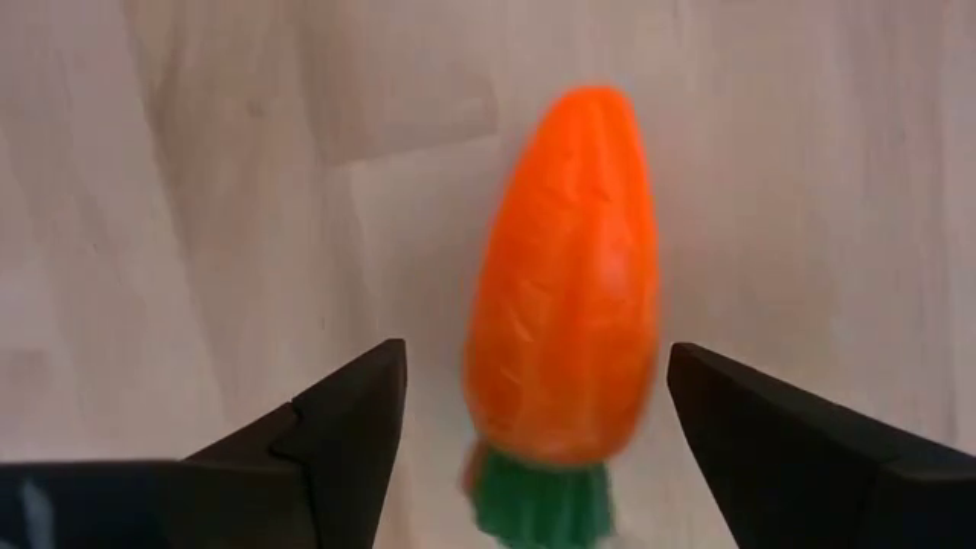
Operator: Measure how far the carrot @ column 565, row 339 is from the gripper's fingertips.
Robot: Distance is 2.0 centimeters.
